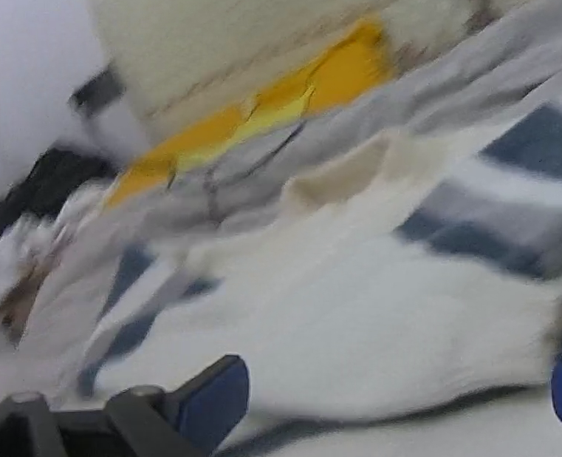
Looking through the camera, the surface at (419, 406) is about 271 mm away.
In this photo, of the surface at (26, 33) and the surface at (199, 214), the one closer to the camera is the surface at (199, 214).
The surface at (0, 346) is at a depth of 1182 mm.
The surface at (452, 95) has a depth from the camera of 659 mm.
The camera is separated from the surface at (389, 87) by 727 mm.
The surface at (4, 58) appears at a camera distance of 1402 mm.
